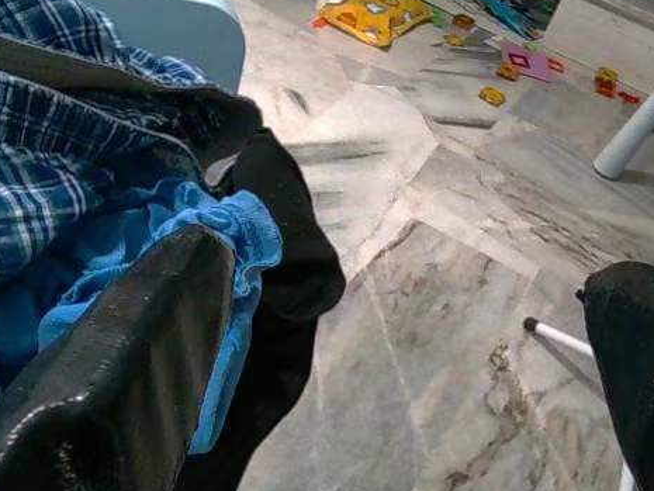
I'd like the distance from the camera to the spot at pixel (x=414, y=439).
A) 893 mm
B) 1652 mm
C) 3055 mm
D) 5652 mm
A) 893 mm
Distance from camera to the spot at pixel (x=568, y=204) minus distance to the spot at pixel (x=38, y=145): what is it?
A) 2379 mm
B) 1149 mm
B) 1149 mm
How far away does the spot at pixel (x=490, y=158) sit from the point where this was shot?
A) 1463 mm
B) 422 mm
C) 786 mm
A) 1463 mm
Is the camera closer to the spot at pixel (x=55, y=244) than to the spot at pixel (x=642, y=435)?
A) Yes
B) No
B) No
I'm wondering how far the spot at pixel (x=411, y=124) is from the spot at pixel (x=38, y=145).
A) 1318 mm
B) 668 mm
A) 1318 mm
what depth is the spot at pixel (x=411, y=124) at
A) 1492 mm
B) 3978 mm
C) 2436 mm
D) 913 mm
A) 1492 mm
The spot at pixel (x=642, y=435) from the spot at pixel (x=414, y=439), distance?
A) 1260 mm
B) 597 mm
C) 867 mm
C) 867 mm
Estimate how far the spot at pixel (x=568, y=204) lies from the spot at pixel (x=490, y=158) in the physical scene.
A) 388 mm
B) 231 mm
B) 231 mm
